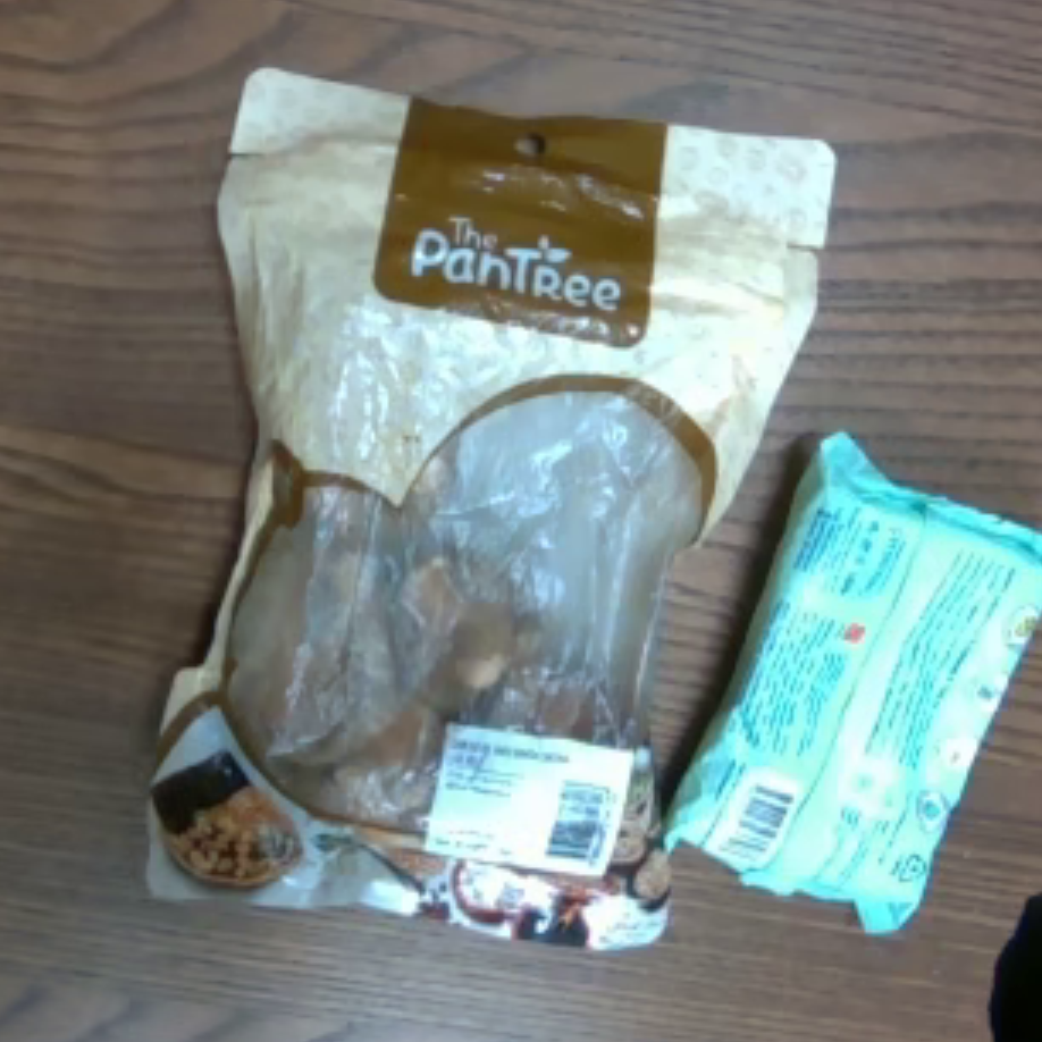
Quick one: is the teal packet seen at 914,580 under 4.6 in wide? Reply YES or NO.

YES.

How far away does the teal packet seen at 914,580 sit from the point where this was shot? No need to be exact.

12 in.

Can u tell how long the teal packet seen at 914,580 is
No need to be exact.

5 in.

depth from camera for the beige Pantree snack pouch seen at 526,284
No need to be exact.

11 in.

